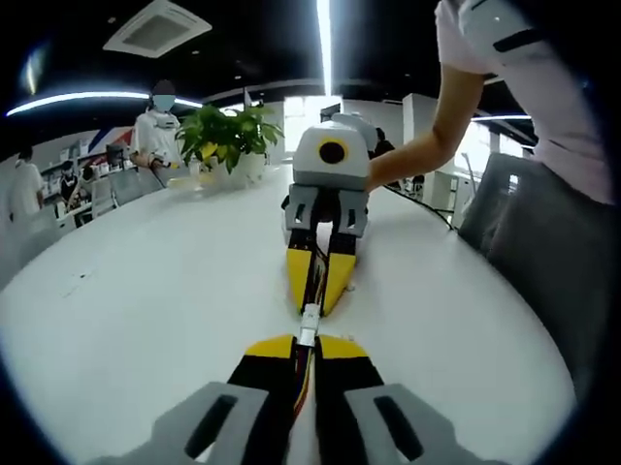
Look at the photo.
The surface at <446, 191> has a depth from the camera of 308.8cm.
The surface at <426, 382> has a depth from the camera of 8.5cm.
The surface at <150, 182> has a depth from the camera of 100.6cm.
